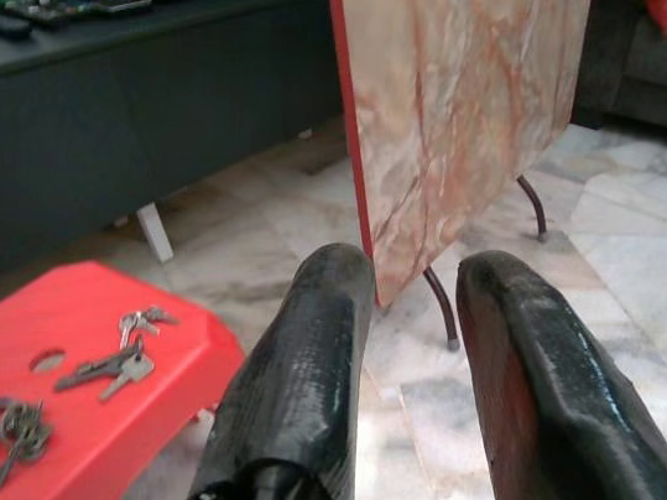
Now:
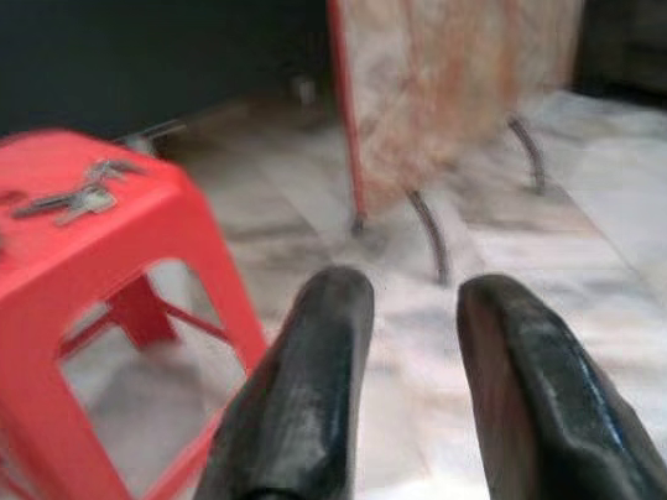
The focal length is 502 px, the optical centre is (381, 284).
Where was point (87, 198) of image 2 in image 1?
[126, 365]
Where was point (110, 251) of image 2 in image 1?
[152, 418]
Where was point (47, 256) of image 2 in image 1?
[96, 441]
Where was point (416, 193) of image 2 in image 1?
[426, 269]
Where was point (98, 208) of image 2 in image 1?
[137, 375]
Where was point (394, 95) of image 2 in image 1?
[405, 194]
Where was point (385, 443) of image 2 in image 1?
out of view
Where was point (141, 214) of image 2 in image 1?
[178, 375]
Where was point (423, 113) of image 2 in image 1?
[433, 200]
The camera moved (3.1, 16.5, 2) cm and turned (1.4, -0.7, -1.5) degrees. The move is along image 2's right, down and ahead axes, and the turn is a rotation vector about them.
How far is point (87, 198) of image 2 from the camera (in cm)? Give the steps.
Match in image 1: (126, 365)
Lens distortion: small
Corrected for the turn = (126, 365) rotated by (-1.4, 0.7, 1.5) degrees = (130, 370)
Parallax in y = 370 - 198 = 172 px
Pixels from centre = 370 - 284 = 86 px
Depth = (focal length * move down - pixels from centre * move ahead) / parallax = (502 * 16.5 - 86 * 2) / 172 = (8283 - 172) / 172 = 8111 / 172 = 47.2 cm
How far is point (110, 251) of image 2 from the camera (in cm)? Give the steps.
Match in image 1: (152, 418)
Lens distortion: small
Corrected for the turn = (152, 418) rotated by (-1.4, 0.7, 1.5) degrees = (154, 424)
Parallax in y = 424 - 251 = 173 px
Pixels from centre = 424 - 284 = 140 px
Depth = (focal length * move down - pixels from centre * move ahead) / parallax = (502 * 16.5 - 140 * 2) / 173 = (8283 - 280) / 173 = 8003 / 173 = 46.3 cm
